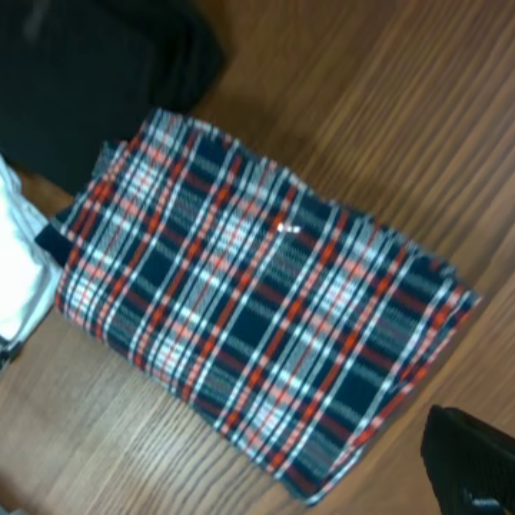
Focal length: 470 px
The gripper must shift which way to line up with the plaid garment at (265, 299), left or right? Right
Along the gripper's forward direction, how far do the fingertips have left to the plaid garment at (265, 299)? 6.9 inches
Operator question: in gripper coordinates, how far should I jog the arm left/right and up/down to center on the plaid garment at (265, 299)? Right 1.2 inches / down 2.8 inches
